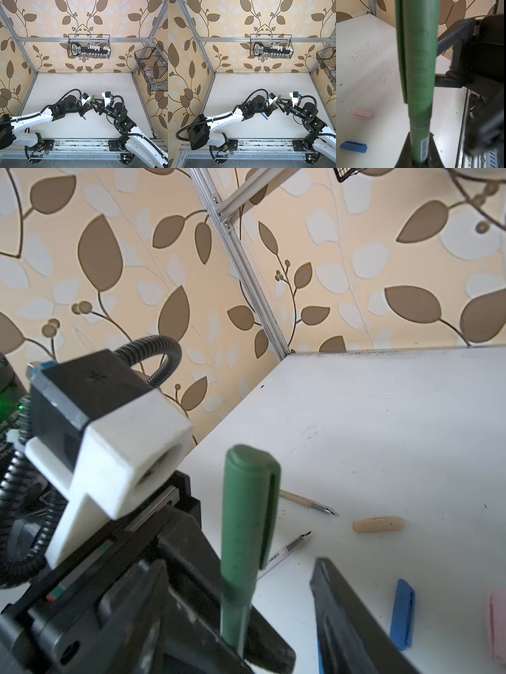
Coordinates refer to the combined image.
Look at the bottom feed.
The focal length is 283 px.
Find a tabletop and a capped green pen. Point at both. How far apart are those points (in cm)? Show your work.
Tabletop: pixel (439, 431), depth ≈ 41.5 cm
Capped green pen: pixel (235, 609), depth ≈ 10.2 cm
Offset across the image ≈ 29.4 cm
Depth offset = 41.5 − 10.2 = 31.3 cm
Total distance = √(offset across the image² + depth offset²) = √(29.4² + 31.3²) = 42.9 cm
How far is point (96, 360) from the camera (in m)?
0.101
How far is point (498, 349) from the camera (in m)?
0.473
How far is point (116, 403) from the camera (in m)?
0.092
